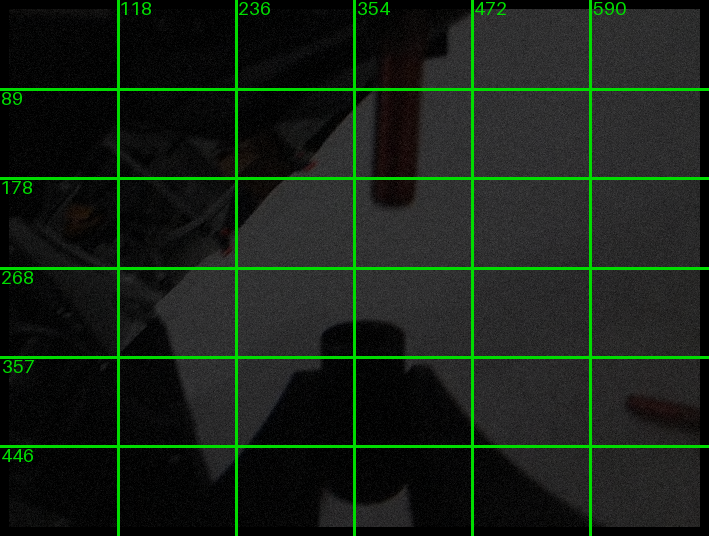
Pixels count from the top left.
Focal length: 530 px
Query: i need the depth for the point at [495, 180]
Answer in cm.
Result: Estimated at 43.1cm.
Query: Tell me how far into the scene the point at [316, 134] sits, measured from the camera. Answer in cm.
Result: 226.6cm.
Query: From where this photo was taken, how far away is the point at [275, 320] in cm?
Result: The point at [275, 320] sits about 48.9cm away.
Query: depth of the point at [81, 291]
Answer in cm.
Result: Somewhere near 113.0cm.
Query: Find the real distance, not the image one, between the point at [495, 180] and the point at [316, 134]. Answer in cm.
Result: About 190.6cm.
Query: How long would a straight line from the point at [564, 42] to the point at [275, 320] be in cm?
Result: Close to 37.2cm.
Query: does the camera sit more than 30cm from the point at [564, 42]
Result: Yes.
